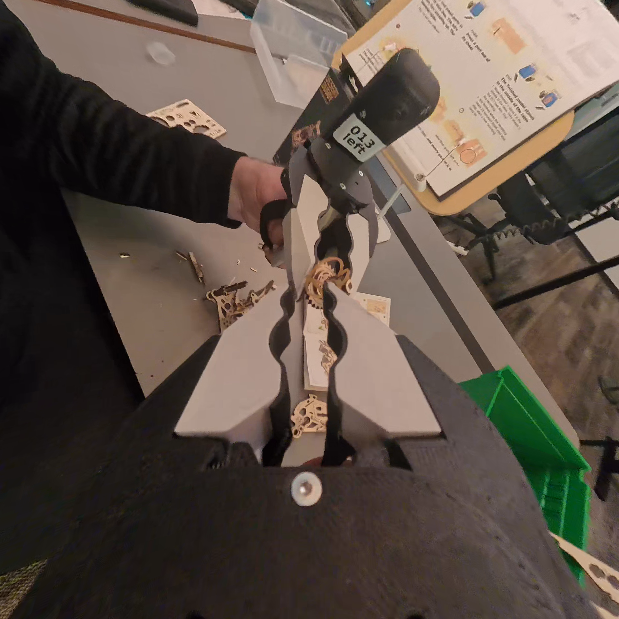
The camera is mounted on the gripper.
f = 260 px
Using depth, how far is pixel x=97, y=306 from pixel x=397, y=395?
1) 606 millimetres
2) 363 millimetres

2

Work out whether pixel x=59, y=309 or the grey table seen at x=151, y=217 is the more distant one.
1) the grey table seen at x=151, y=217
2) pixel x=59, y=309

1

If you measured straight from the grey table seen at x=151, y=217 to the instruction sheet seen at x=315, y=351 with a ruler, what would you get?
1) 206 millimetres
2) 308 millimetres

2

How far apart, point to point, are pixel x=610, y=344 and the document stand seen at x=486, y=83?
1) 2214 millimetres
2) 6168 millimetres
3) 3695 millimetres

3

